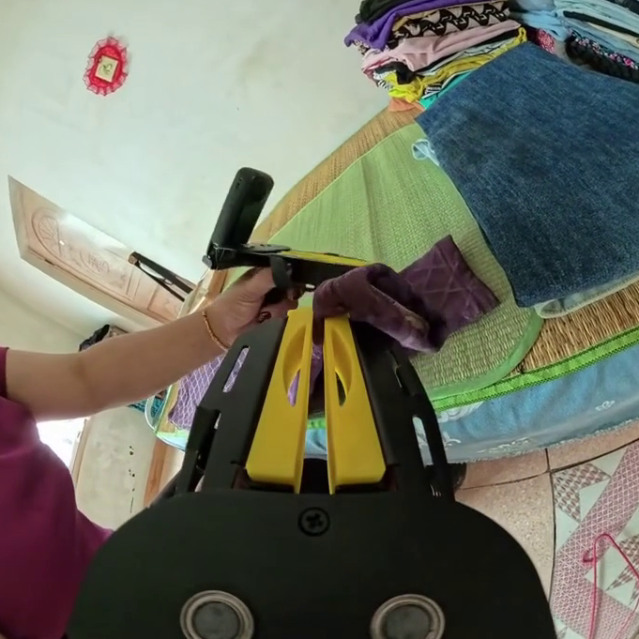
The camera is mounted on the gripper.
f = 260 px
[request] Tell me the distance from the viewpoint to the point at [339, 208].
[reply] About 1.10 m
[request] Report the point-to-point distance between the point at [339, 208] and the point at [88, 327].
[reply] About 5.30 m
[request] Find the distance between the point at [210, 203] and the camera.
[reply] About 1.94 m
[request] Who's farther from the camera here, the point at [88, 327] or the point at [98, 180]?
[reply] The point at [88, 327]
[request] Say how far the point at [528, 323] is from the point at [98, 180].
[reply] About 2.98 m
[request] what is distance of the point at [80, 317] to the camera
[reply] About 3.60 m
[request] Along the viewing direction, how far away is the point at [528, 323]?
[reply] About 0.34 m
